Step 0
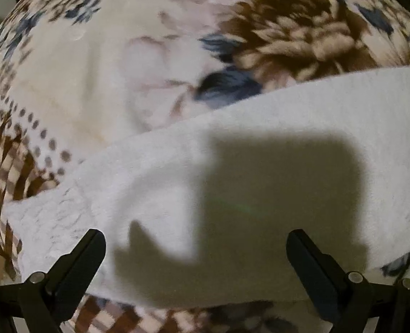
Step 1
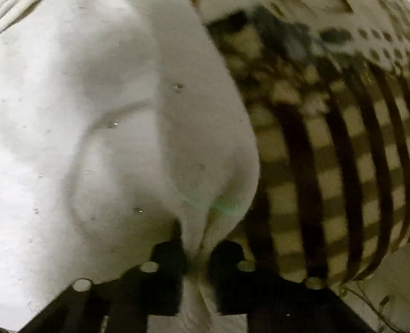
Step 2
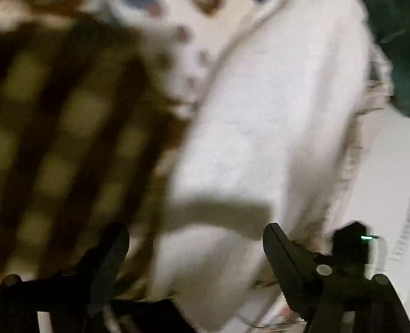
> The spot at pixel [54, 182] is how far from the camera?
8.2 cm.
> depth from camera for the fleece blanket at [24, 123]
6.6 cm.
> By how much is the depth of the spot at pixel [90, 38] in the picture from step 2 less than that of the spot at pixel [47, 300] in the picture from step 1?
3.5 cm.
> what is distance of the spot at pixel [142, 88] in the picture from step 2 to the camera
10.0 cm.
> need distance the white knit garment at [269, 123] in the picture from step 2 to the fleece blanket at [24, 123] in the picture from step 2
16.3 cm.
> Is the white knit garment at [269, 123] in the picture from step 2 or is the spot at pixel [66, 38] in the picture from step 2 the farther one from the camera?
The white knit garment at [269, 123] in the picture from step 2.
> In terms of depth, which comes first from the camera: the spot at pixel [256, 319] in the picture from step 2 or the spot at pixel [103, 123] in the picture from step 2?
The spot at pixel [103, 123] in the picture from step 2.
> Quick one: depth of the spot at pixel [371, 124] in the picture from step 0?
12.4 cm.
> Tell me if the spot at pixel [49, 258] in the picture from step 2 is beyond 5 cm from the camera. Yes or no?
Yes.
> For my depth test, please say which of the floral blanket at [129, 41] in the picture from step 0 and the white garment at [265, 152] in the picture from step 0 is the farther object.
The floral blanket.
